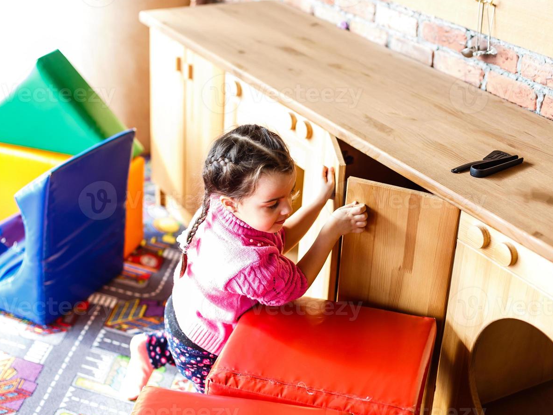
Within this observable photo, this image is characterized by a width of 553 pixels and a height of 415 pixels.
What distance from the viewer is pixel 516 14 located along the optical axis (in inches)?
64.0

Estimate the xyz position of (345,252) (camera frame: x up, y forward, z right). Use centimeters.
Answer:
(-10, 148, 15)

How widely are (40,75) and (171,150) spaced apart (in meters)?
0.55

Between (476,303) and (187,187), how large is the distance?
128 centimetres

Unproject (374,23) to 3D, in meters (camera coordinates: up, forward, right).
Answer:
(0.57, 2.08, 0.30)

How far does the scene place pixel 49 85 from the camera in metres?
2.04

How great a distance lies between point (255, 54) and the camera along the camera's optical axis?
1950 mm

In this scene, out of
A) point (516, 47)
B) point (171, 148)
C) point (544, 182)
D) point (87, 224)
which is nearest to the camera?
point (544, 182)

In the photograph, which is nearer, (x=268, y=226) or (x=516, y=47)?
(x=268, y=226)

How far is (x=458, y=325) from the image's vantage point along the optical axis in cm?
141

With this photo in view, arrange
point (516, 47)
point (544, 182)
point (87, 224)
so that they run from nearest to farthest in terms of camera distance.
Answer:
1. point (544, 182)
2. point (516, 47)
3. point (87, 224)

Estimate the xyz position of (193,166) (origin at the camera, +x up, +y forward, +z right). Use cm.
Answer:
(14, 228, -28)

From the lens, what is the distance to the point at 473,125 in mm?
1541

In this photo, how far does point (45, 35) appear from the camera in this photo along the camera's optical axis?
2739 mm

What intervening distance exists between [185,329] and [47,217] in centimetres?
57

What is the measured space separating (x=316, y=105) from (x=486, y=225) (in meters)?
0.55

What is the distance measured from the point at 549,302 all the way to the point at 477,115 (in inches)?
22.6

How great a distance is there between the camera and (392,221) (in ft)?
4.59

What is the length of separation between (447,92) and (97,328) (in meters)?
1.20

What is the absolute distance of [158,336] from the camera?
5.64 ft

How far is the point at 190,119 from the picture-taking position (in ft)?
7.33

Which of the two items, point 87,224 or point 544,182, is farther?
point 87,224
